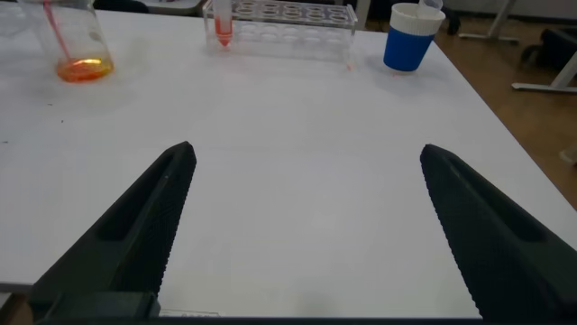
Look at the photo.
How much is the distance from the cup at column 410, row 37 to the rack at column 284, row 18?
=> That's roughly 19.8 centimetres.
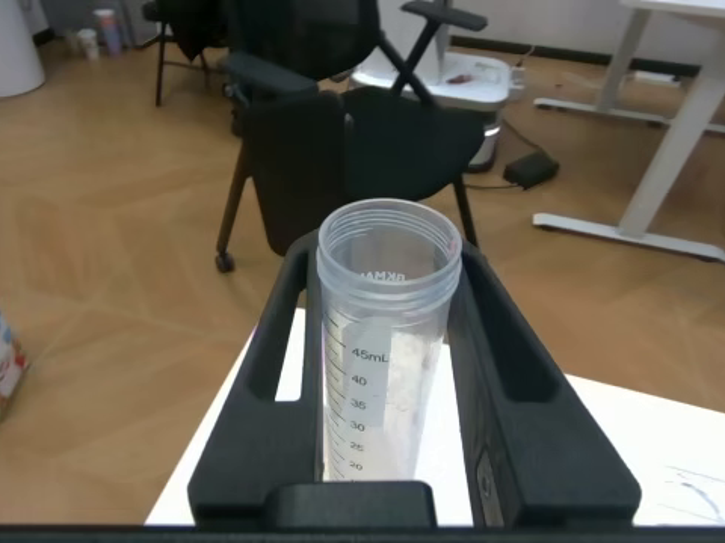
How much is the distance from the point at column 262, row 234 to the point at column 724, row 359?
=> That's roughly 133.0 centimetres.
